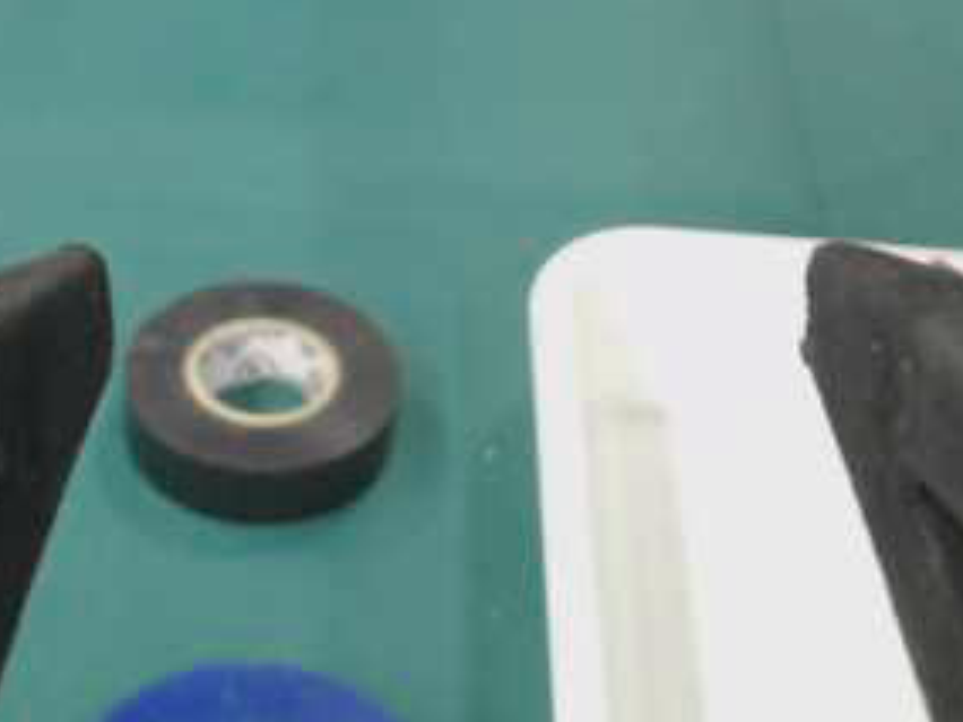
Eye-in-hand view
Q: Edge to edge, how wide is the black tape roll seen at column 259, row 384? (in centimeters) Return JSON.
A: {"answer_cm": 6.2}
